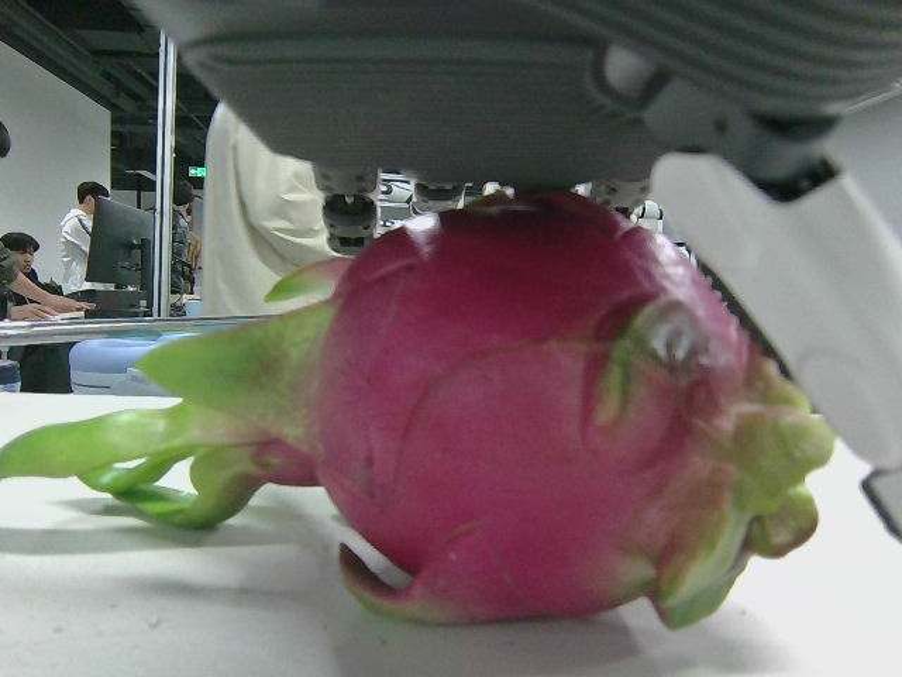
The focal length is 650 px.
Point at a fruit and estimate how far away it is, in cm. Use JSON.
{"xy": [522, 408], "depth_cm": 11.5}
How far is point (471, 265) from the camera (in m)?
0.120
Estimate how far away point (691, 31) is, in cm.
6.6
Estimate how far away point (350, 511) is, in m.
0.134
